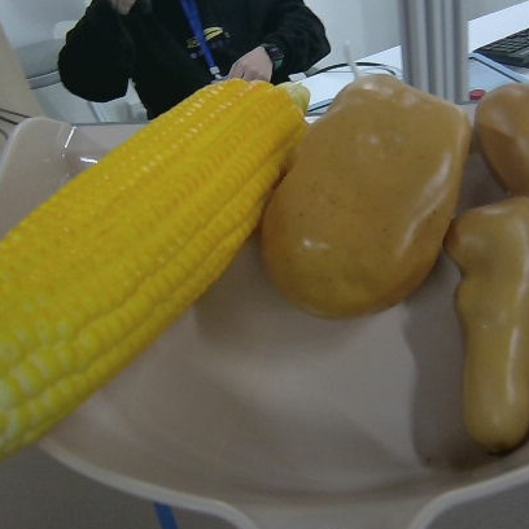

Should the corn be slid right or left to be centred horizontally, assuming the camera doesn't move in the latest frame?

right

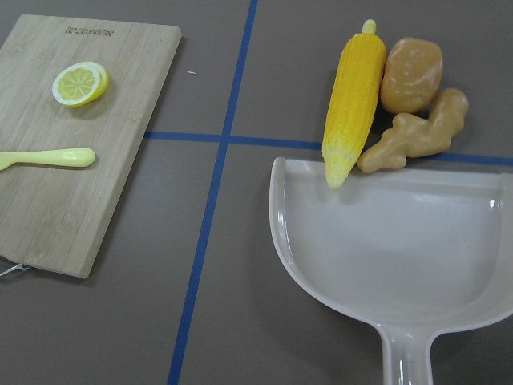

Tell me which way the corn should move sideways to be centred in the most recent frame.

left

